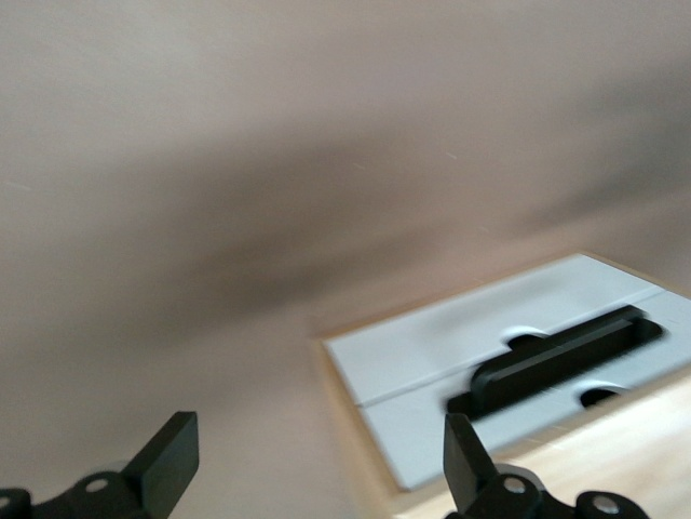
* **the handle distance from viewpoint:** 13 inches
